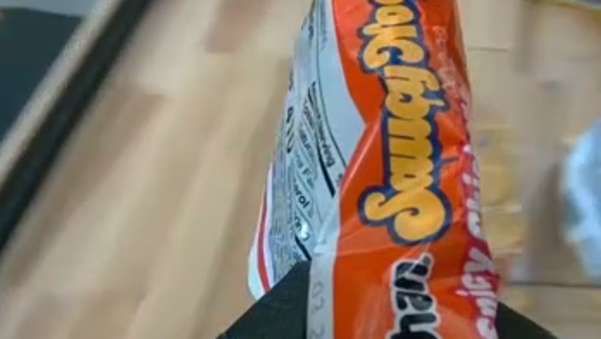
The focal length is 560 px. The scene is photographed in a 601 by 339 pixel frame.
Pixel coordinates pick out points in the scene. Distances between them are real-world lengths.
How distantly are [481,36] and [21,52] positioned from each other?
1336mm

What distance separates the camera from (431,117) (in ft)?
0.285

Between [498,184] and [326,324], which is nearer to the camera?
[326,324]

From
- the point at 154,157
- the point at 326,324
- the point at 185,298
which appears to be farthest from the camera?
the point at 154,157

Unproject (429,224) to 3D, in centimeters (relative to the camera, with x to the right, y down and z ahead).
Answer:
(1.8, 0.8, 7.8)

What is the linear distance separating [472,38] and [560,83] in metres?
0.085

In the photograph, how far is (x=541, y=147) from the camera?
1.430ft

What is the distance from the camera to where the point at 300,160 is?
0.346ft

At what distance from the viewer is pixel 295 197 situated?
107 millimetres

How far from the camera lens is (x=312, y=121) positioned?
0.102m

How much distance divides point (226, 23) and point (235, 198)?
0.172 m

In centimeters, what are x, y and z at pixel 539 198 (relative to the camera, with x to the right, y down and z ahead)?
(17.9, 2.2, 41.0)

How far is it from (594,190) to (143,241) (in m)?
0.294

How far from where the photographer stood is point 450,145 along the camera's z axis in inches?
3.31

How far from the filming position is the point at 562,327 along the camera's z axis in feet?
1.172

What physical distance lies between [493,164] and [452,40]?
300mm

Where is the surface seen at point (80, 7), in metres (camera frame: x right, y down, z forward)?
(-0.643, -0.471, 1.663)

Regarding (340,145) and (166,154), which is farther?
(166,154)

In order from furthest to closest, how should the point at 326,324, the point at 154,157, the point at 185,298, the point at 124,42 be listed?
1. the point at 124,42
2. the point at 154,157
3. the point at 185,298
4. the point at 326,324

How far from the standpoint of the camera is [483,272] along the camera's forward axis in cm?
7.6

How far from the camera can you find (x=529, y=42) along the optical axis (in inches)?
19.61

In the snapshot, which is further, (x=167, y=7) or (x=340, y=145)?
(x=167, y=7)

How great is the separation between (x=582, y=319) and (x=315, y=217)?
1.104ft
